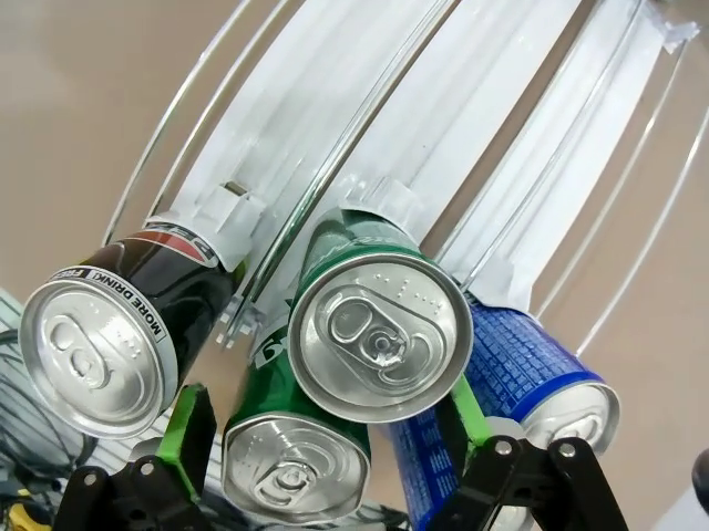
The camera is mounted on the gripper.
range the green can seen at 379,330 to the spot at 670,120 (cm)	30.9
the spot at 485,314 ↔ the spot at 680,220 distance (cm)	23.3
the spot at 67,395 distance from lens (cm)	10.1
